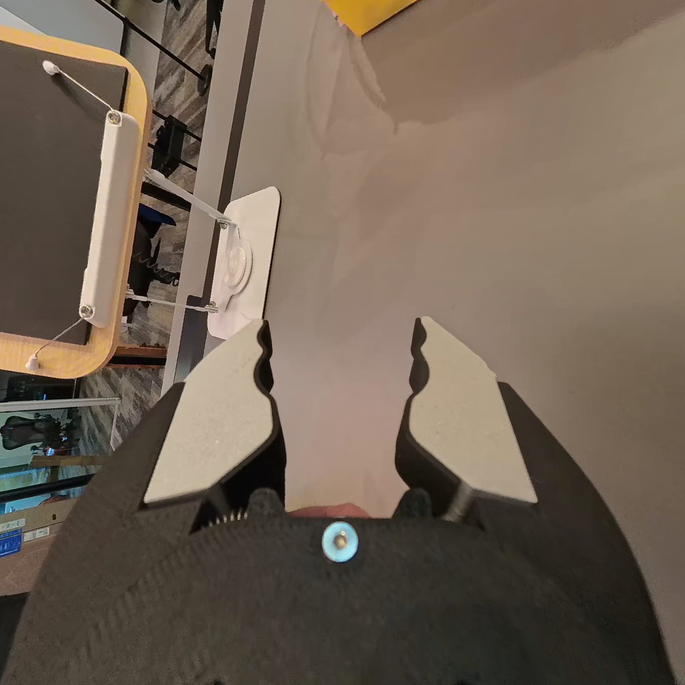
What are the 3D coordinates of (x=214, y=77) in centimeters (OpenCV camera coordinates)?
(-26.0, -54.0, 58.6)

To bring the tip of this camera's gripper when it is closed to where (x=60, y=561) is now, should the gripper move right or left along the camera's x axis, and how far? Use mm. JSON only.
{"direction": "left", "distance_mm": 50}

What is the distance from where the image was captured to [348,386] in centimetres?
28.7

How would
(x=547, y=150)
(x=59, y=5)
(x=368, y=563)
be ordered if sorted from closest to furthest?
(x=368, y=563), (x=547, y=150), (x=59, y=5)

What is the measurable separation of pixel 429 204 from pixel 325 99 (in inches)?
8.89

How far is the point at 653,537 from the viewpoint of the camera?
14.5cm

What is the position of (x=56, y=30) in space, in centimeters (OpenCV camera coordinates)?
(-323.2, -352.7, 325.2)

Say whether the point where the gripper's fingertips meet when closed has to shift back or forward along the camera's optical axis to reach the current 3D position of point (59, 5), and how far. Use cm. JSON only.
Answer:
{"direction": "forward", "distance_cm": 307.0}

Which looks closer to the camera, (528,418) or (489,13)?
(528,418)

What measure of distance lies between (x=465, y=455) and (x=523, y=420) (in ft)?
0.07

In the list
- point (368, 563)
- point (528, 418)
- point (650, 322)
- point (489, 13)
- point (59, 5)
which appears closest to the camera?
point (368, 563)

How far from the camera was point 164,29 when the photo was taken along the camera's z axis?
367.4 centimetres

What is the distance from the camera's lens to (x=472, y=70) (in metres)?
0.23

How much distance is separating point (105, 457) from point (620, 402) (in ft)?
15.62

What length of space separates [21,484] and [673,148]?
696.8cm

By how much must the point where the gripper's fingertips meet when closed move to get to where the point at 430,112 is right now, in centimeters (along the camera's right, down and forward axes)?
(7.7, -18.9, 10.7)

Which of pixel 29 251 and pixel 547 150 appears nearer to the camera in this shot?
pixel 547 150

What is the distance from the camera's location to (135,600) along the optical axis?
1.68 inches

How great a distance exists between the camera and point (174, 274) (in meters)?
1.82

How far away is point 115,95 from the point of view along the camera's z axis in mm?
292

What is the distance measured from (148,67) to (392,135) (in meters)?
5.58

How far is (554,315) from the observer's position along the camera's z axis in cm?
18.0

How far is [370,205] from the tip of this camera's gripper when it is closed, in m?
0.20

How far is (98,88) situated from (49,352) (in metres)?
0.27

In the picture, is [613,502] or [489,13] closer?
[613,502]

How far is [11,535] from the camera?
2513 mm

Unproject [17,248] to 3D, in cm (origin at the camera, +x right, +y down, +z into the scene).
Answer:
(-33.0, -9.5, 29.2)
